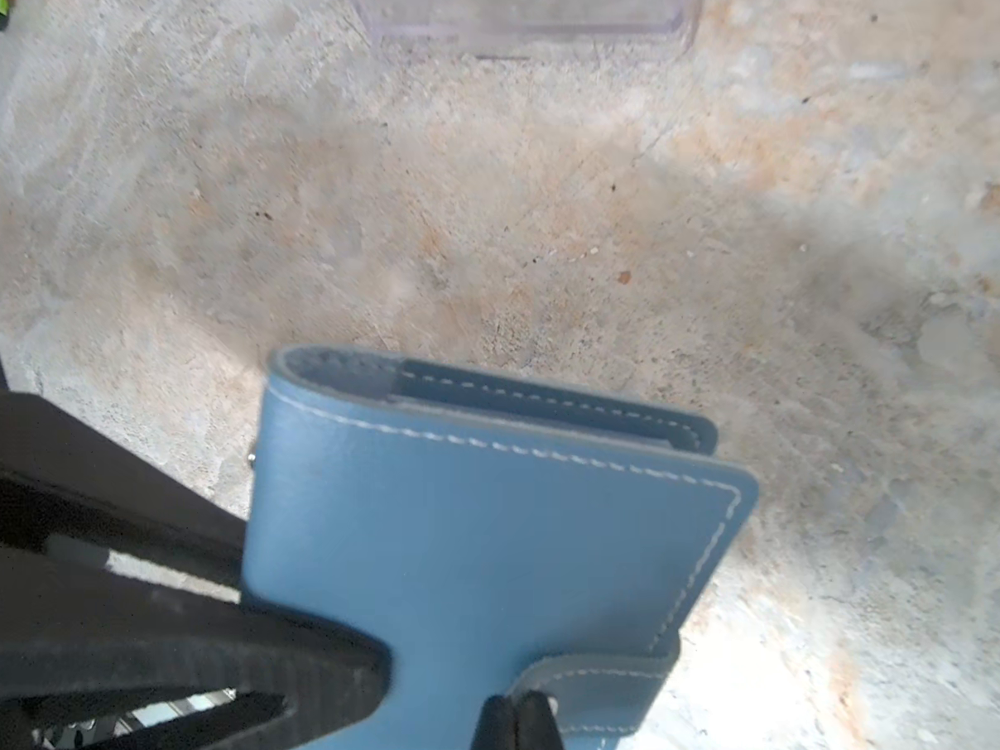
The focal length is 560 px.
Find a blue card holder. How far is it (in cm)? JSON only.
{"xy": [509, 523], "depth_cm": 8.7}
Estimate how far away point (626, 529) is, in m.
0.09
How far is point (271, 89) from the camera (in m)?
0.22
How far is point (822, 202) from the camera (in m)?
0.14
